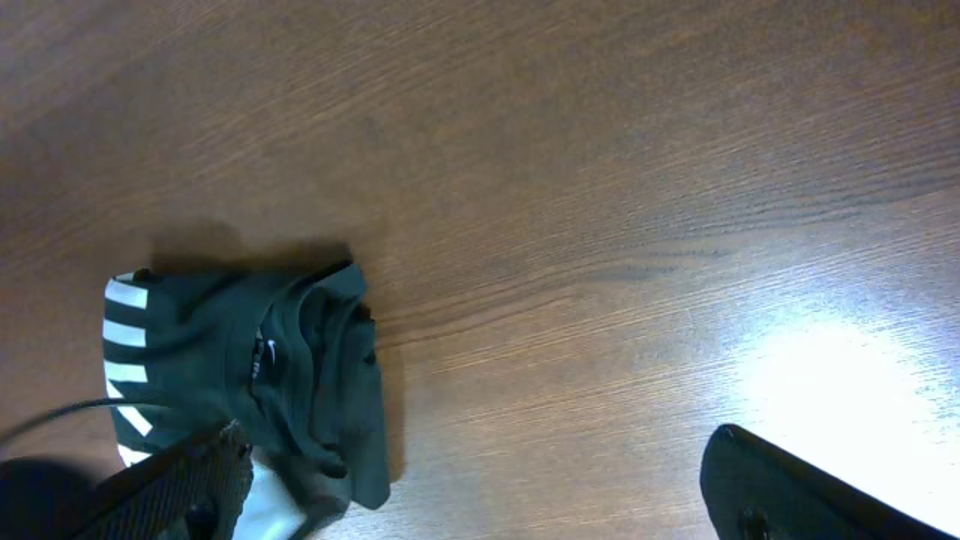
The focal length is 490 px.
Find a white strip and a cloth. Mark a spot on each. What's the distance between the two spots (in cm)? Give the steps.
White strip: pixel (128, 294), depth: about 36.7 cm
Cloth: pixel (234, 345), depth: about 36.2 cm
Gap in the image plane: about 9.2 cm
Depth gap = 36.7 - 36.2 = 0.5 cm
Distance = sqrt(gap in the image plane^2 + depth gap^2) = sqrt(9.2^2 + 0.5^2) = 9.2 cm
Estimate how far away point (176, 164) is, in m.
0.377
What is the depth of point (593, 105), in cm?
30.8
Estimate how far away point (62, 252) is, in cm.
42.1
